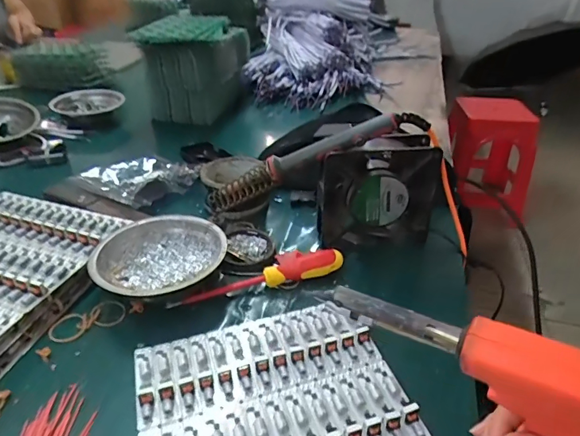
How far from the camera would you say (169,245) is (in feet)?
1.558

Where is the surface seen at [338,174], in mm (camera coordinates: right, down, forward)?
(49, -45, 436)

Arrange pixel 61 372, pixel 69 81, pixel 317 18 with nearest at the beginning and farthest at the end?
pixel 61 372 < pixel 69 81 < pixel 317 18

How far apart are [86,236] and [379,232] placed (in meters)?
0.316

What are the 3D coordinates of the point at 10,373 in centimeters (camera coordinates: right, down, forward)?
(-22.4, 12.4, 34.5)

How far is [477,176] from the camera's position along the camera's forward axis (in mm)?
1779

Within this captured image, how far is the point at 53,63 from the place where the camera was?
100.0 cm

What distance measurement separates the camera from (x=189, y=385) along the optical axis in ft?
1.073

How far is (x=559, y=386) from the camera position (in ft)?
0.666

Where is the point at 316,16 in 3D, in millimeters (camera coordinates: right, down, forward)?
(70, -526, 1127)

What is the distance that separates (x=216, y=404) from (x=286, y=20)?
110.7cm

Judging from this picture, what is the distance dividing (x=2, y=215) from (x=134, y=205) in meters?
0.140

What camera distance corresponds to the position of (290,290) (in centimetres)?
42.8

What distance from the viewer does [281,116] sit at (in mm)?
961

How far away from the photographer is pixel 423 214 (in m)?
0.475

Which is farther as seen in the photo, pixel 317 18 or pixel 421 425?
pixel 317 18

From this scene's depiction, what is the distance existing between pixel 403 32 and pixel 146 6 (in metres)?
1.194

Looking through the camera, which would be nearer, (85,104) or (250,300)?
(250,300)

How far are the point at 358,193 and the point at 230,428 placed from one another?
252 mm

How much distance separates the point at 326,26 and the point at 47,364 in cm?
106.5

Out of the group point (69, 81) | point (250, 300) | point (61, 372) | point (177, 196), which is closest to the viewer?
point (61, 372)

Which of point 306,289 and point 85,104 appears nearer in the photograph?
point 306,289

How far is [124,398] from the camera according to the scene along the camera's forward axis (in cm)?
32.6
